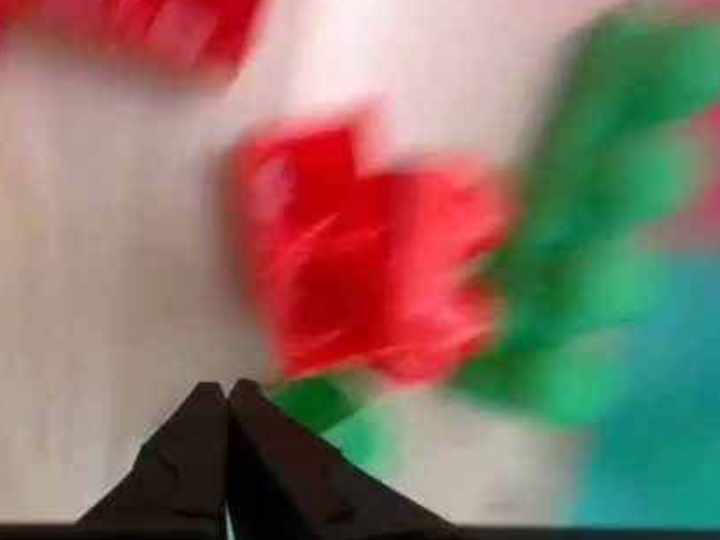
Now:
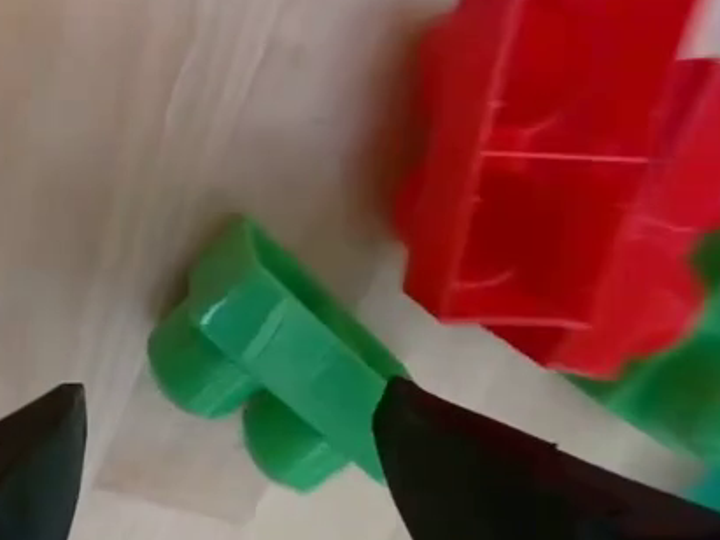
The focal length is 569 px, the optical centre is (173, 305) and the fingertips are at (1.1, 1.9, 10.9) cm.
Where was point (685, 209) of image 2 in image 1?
[427, 249]
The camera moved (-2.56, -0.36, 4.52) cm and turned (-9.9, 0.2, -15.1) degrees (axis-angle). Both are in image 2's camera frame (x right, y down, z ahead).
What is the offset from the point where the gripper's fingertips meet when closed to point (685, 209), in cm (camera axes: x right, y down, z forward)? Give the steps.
In image 1: (427, 249)
Lens distortion: small
Without the rotation = (427, 249) rotated by (9.9, -0.2, 15.1) degrees = (449, 219)
Shift in x = 449 - 685 = -236 px
Pixels from centre = 449 - 173 = 276 px
Depth = (focal length * move right - pixels from centre * move ahead) / shift = (569 * (-2.56) - 276 * 4.52) / (-236) = (-1456.64 - 1247.52) / (-236) = -2704.16 / (-236) = 11.5 cm
Right of the camera ~ 10.5 cm
Down from the camera ~ -2.0 cm
Offset = (right, down, depth) - fingertips = (10.5, -2.0, 11.5) - (1.1, 1.9, 10.9) = (9.4, -3.9, 0.6) cm
Is that point where the fingertips would close? no
